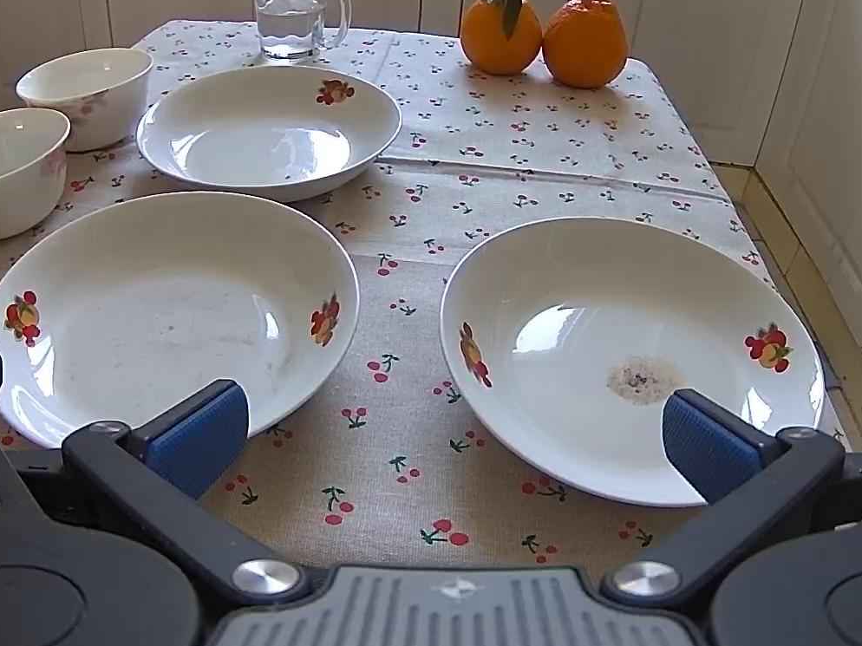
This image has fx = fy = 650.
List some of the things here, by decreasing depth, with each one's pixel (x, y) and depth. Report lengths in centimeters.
1. white plate: [277, 133]; 46.5 cm
2. white floral bowl: [102, 93]; 38.4 cm
3. white plate: [570, 340]; 30.7 cm

